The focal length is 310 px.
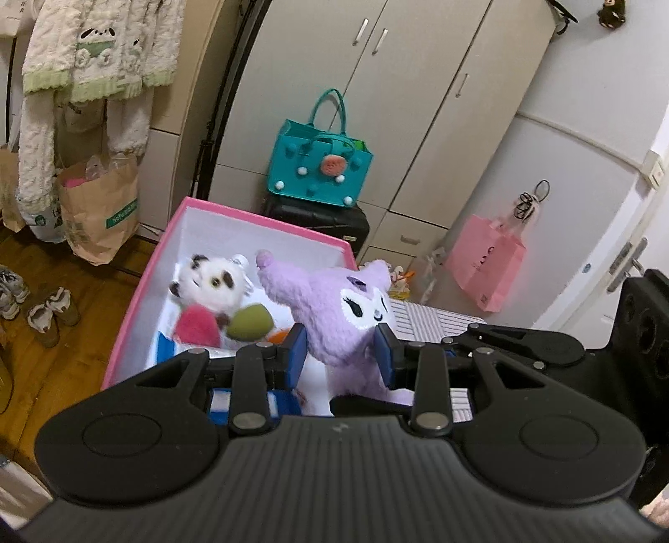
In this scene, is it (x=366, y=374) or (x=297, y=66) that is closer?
(x=366, y=374)

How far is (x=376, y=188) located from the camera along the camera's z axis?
1.211 m

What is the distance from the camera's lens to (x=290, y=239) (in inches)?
14.73

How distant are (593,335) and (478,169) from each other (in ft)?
2.826

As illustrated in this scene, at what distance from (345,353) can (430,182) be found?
1.201m

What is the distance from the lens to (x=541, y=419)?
51 millimetres

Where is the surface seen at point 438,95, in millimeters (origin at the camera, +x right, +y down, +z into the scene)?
(374, -602, 1004)

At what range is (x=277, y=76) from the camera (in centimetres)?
87.6

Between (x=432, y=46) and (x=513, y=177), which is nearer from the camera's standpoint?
(x=432, y=46)

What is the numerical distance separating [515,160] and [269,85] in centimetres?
99.8

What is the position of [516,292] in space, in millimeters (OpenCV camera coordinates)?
(624, 119, 960)

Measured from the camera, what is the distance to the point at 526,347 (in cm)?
16.5

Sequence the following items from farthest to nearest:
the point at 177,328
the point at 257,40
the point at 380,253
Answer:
the point at 380,253 > the point at 257,40 > the point at 177,328

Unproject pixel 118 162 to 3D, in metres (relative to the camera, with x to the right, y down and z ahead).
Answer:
(-0.761, -0.332, 0.851)

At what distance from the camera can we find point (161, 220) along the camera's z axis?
120.9 cm

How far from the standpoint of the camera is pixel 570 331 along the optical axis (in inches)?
33.41

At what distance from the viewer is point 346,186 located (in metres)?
0.988

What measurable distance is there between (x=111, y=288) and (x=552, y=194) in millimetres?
1692

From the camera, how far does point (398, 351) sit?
0.387 ft

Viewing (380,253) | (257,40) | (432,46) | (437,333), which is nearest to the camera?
(437,333)

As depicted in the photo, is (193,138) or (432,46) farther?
(193,138)

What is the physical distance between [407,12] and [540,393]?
1.146 metres

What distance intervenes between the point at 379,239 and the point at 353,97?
0.628 m
